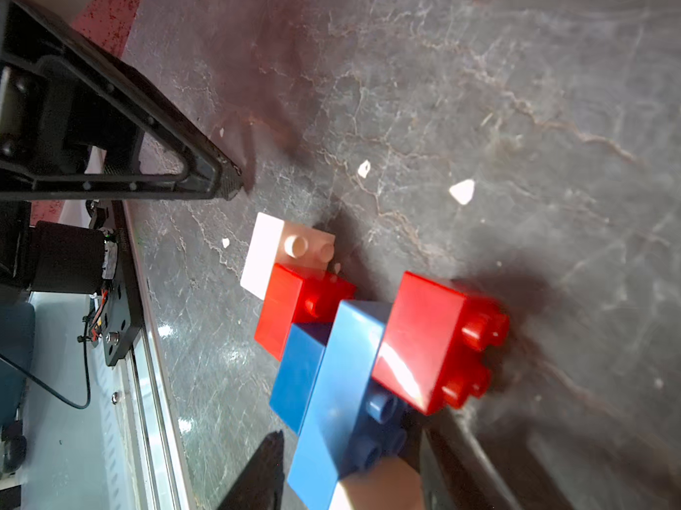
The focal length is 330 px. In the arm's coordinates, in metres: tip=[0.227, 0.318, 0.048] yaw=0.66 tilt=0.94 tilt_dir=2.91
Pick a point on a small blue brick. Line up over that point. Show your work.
Small blue brick: at (301, 370)
Spot straight below the gripper: (370, 447)
Error right in the image: about -0.025 m
Error up in the image: about 0.020 m
Image right, in the arm's axes = (cos(yaw), sin(yaw)) = (cos(0.66), sin(0.66)) = (0.790, 0.613)
Image up, in the arm's axes = (-sin(yaw), cos(yaw)) = (-0.613, 0.790)
Move = error right * image right + error up * image up = -0.025 * (0.790, 0.613) + 0.020 * (-0.613, 0.790) = (-0.032, 0.000) m
Goal = tip + move = (0.227, 0.318) + (-0.032, 0.000) = (0.195, 0.318) m
Length of the move = sqrt((-0.032)^2 + 0.000^2) = 0.032 m
Lined up before the move (within 0.02 m)? 0.032 >= 0.02, so no
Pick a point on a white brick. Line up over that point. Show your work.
White brick: at (269, 247)
Spot straight below the gripper: (370, 447)
Error right in the image: about -0.043 m
Error up in the image: about 0.065 m
Image right, in the arm's axes = (cos(yaw), sin(yaw)) = (cos(0.66), sin(0.66)) = (0.790, 0.613)
Image up, in the arm's axes = (-sin(yaw), cos(yaw)) = (-0.613, 0.790)
Move = error right * image right + error up * image up = -0.043 * (0.790, 0.613) + 0.065 * (-0.613, 0.790) = (-0.074, 0.025) m
Goal = tip + move = (0.227, 0.318) + (-0.074, 0.025) = (0.153, 0.343) m
Length of the move = sqrt((-0.074)^2 + 0.025^2) = 0.078 m
Lined up before the move (within 0.02 m)? 0.078 >= 0.02, so no
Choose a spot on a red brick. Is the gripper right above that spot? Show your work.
Red brick: at (289, 304)
Spot straight below the gripper: (370, 447)
Error right in the image: about -0.032 m
Error up in the image: about 0.042 m
Image right, in the arm's axes = (cos(yaw), sin(yaw)) = (cos(0.66), sin(0.66)) = (0.790, 0.613)
Image up, in the arm's axes = (-sin(yaw), cos(yaw)) = (-0.613, 0.790)
Move = error right * image right + error up * image up = -0.032 * (0.790, 0.613) + 0.042 * (-0.613, 0.790) = (-0.051, 0.014) m
Goal = tip + move = (0.227, 0.318) + (-0.051, 0.014) = (0.176, 0.332) m
Length of the move = sqrt((-0.051)^2 + 0.014^2) = 0.053 m
Lined up (within 0.02 m)? 0.053 >= 0.02, so no
